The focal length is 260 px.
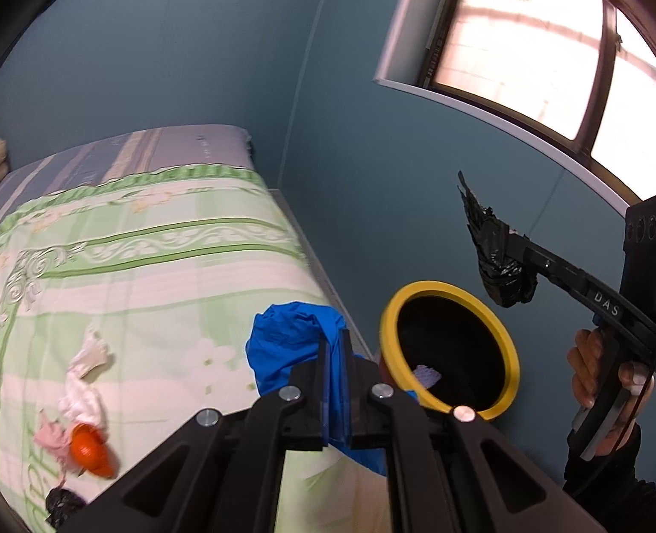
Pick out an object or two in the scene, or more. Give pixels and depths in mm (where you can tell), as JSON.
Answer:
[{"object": "green-patterned bedspread", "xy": [139, 250], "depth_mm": 388}, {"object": "small black bag", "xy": [59, 504]}, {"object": "small pale scrap", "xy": [427, 376], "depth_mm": 525}, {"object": "crumpled blue plastic bag", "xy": [289, 344], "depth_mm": 126}, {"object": "window", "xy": [536, 59]}]

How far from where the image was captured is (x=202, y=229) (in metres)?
0.451

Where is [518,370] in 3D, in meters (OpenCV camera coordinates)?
(0.324, 0.173, 0.333)

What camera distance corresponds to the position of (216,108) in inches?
47.54

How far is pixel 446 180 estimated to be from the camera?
0.562 metres

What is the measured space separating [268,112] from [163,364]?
1.515 metres

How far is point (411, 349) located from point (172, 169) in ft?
2.773

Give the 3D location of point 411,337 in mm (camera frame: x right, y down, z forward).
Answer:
(172, 146, 511)

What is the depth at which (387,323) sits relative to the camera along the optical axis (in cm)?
36.5

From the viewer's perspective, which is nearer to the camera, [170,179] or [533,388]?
[533,388]

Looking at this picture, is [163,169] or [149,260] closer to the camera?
[149,260]

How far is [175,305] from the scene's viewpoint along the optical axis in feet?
1.094

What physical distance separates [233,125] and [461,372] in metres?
1.600

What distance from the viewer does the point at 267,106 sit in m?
1.322

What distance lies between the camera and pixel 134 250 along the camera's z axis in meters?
0.385

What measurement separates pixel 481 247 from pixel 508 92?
2.190ft

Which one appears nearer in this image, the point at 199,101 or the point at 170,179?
the point at 170,179

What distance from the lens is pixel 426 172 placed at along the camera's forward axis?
24.15 inches
